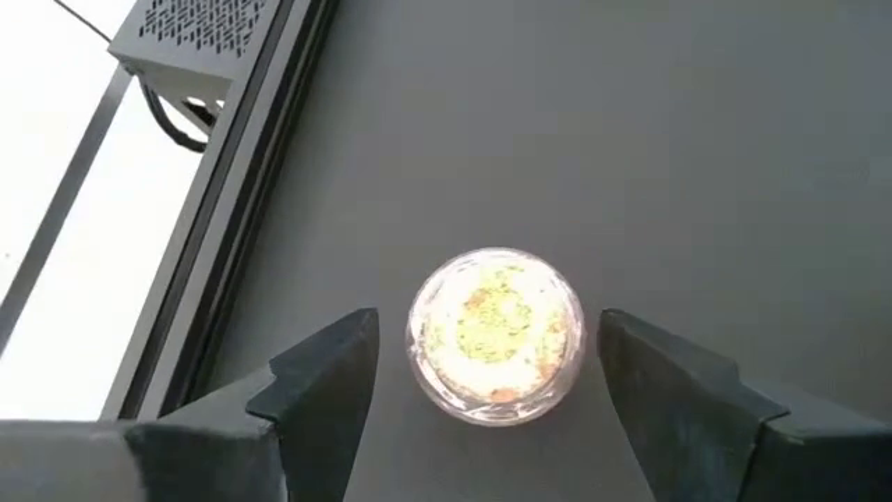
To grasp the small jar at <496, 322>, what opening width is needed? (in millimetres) approx. 39 mm
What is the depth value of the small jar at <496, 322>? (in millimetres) approx. 96 mm
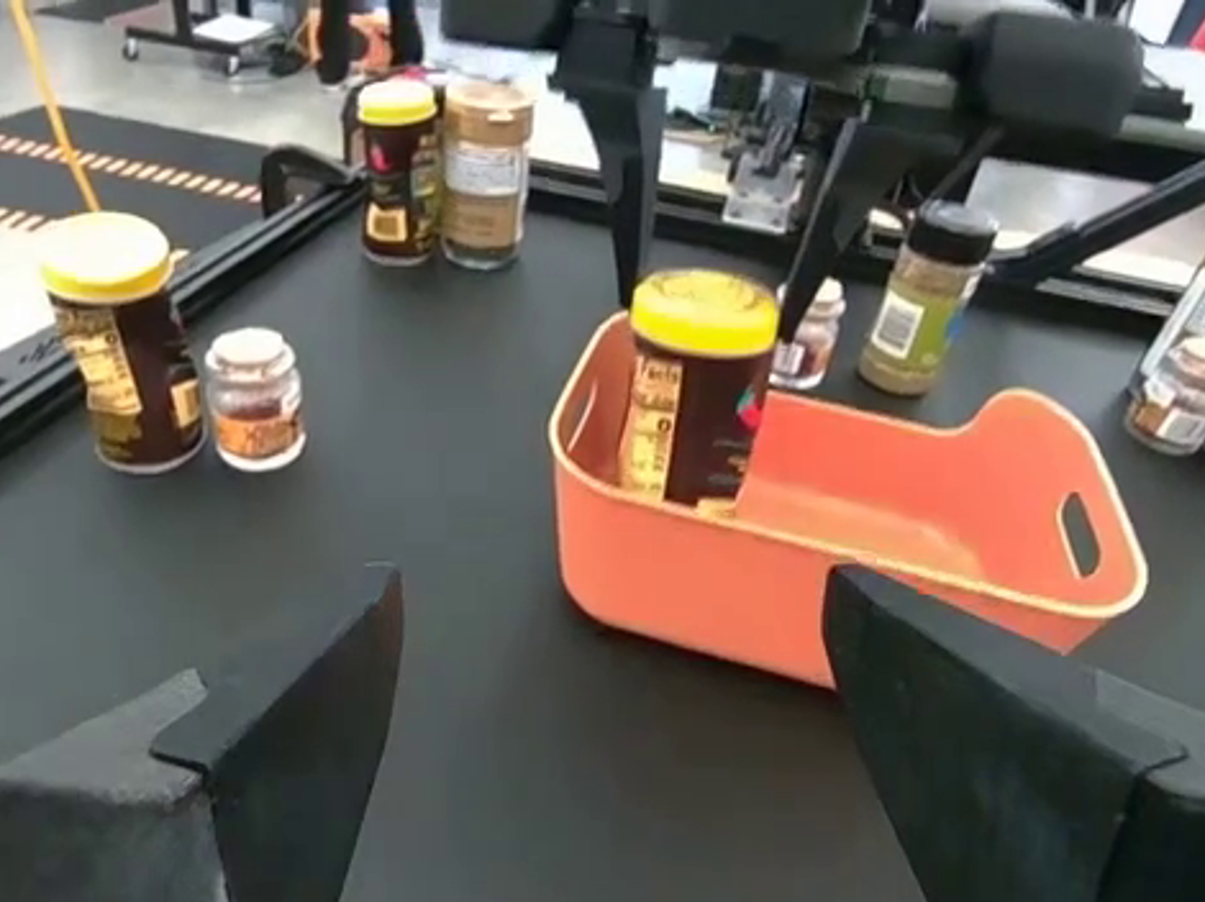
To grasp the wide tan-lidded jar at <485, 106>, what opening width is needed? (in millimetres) approx. 55 mm
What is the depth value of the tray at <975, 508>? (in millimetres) approx. 376 mm
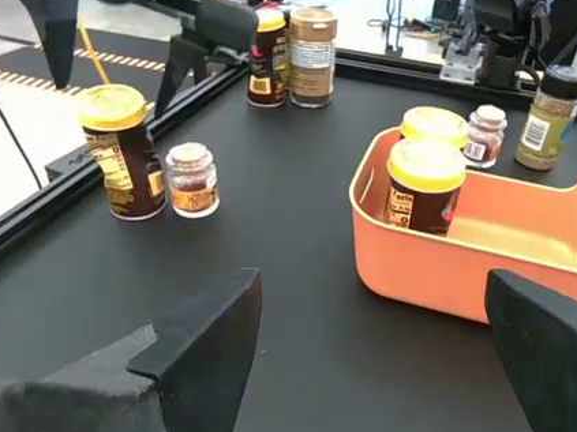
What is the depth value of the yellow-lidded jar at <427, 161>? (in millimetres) approx. 279 mm
